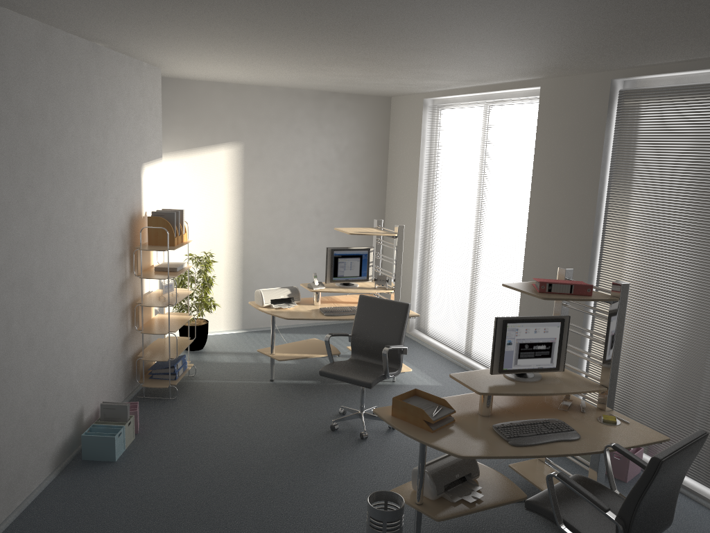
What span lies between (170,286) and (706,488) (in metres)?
4.63

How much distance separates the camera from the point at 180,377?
18.9 ft

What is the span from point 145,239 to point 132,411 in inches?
66.8

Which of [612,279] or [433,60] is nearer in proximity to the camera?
[433,60]

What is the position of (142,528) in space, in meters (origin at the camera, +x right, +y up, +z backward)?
(-1.28, -1.58, -3.71)

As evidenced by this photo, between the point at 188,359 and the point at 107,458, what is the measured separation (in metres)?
2.20

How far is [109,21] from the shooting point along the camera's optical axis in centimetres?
369

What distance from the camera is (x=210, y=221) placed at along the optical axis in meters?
7.29

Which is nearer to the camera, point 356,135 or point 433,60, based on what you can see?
point 433,60

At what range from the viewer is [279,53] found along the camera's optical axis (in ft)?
15.3

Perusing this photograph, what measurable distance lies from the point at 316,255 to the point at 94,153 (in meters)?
3.69

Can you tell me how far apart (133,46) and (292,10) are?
6.57 ft

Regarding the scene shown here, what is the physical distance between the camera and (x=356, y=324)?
5363 mm

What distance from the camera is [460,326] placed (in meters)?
6.91

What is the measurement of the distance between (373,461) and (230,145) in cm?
420

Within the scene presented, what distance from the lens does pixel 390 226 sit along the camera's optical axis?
26.8 ft

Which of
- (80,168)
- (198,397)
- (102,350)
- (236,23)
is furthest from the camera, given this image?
(198,397)

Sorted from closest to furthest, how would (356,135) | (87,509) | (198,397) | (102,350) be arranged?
(87,509) → (102,350) → (198,397) → (356,135)

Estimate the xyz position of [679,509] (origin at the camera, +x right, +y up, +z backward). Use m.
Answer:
(2.20, -1.65, -4.18)

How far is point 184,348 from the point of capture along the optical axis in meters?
5.81

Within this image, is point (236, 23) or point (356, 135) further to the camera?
point (356, 135)

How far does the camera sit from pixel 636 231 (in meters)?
4.75

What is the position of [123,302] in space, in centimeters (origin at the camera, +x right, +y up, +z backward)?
(-201, -31, -535)
